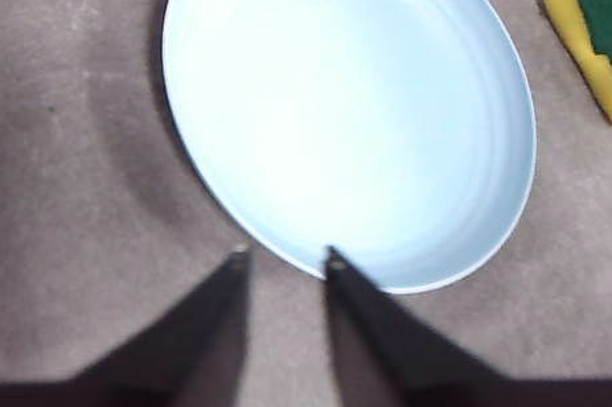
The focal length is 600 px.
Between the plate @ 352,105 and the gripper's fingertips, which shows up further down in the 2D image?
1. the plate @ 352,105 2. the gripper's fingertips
2
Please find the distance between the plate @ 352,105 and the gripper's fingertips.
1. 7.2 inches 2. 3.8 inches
1
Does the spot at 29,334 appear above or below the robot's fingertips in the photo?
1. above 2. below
2
